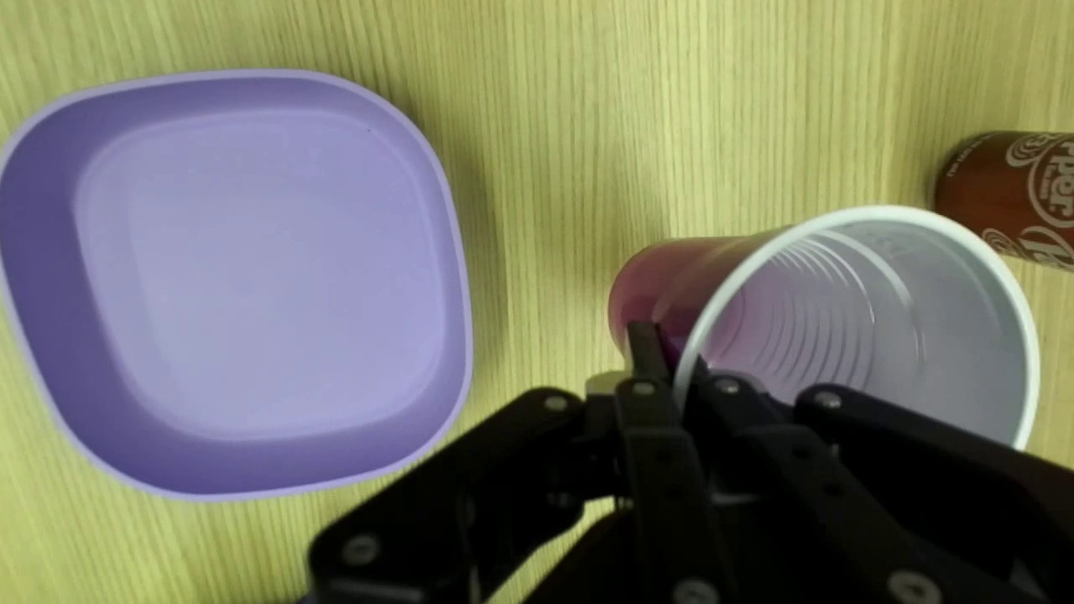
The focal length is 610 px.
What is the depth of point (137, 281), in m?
0.278
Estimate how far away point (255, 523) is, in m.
0.321
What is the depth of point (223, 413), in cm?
30.0
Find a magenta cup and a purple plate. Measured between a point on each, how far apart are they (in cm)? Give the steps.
Magenta cup: pixel (862, 299), depth ≈ 19.3 cm
Purple plate: pixel (232, 244), depth ≈ 27.8 cm
Offset across the image ≈ 24.2 cm
Depth offset = 27.8 - 19.3 = 8.5 cm
Distance = √(offset across the image² + depth offset²) = √(24.2² + 8.5²) = 25.6 cm
